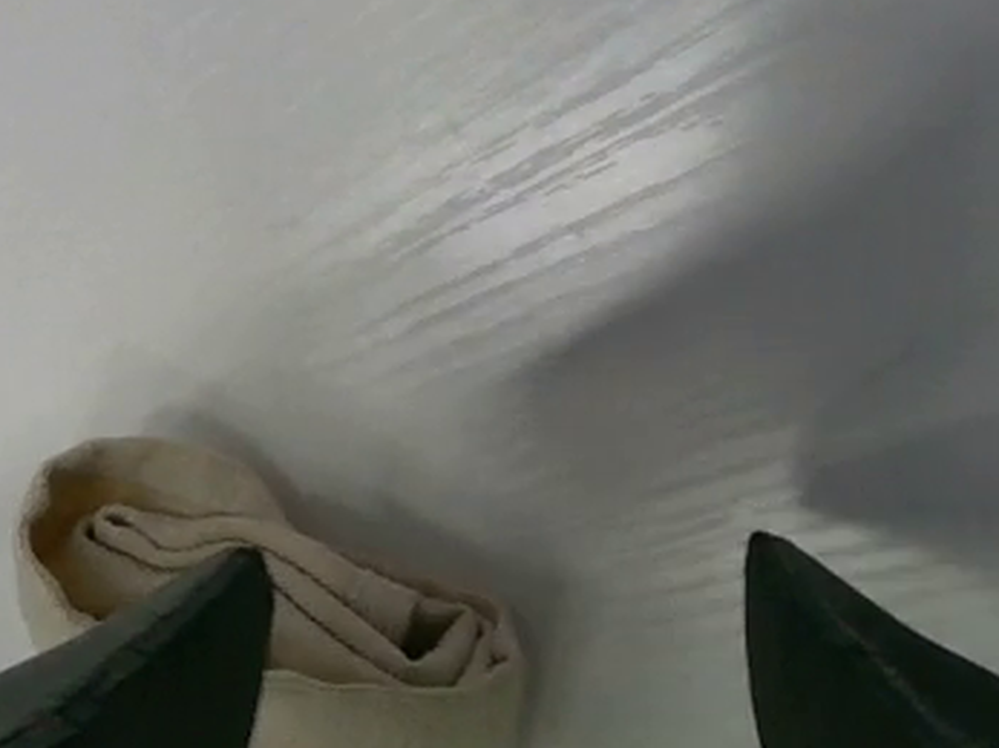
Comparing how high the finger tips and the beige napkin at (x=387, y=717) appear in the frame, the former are higher.
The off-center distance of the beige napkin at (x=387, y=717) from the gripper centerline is 0.018 metres to the left.
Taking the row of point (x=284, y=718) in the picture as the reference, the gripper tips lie above it.
